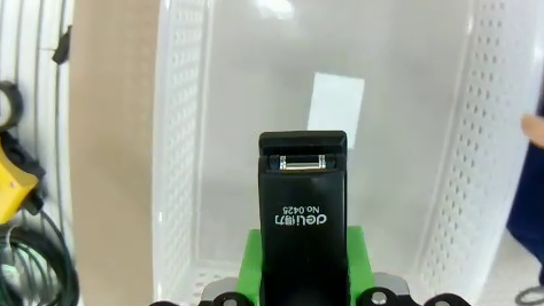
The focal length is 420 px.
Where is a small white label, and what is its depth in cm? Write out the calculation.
Position in the image: (336, 101)
Edges: (309, 105), (359, 114)
Span in the image = √((359 − 309)² + (114 − 105)²) = 51 px
True span ≈ 3.6 cm
Distance = focal length × true span ÷ span in the image = 420 × 3.6 ÷ 51 = 29.6 cm
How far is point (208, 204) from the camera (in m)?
0.308
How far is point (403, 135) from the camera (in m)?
0.300
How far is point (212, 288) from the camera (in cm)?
11.5
